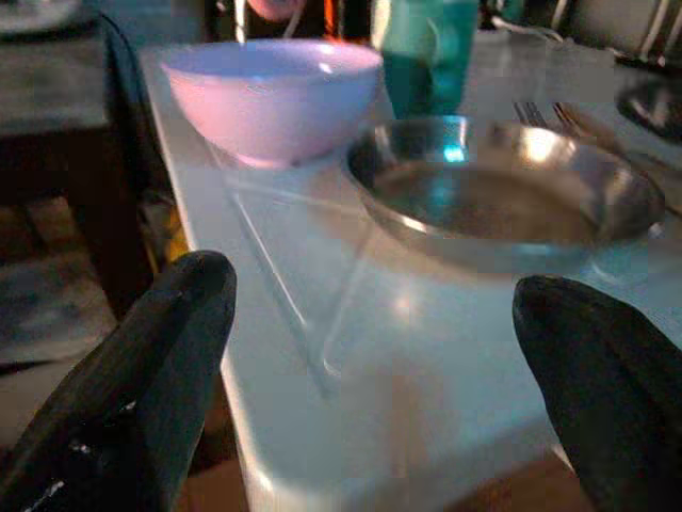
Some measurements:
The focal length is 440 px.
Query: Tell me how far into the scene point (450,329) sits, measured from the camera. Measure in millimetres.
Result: 177 millimetres
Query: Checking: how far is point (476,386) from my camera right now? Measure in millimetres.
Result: 155 millimetres
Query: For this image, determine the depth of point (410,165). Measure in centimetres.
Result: 27.8 centimetres
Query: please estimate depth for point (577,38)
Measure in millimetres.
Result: 776 millimetres
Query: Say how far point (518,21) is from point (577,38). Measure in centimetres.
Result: 11.4 centimetres
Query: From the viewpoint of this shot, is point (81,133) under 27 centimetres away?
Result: no
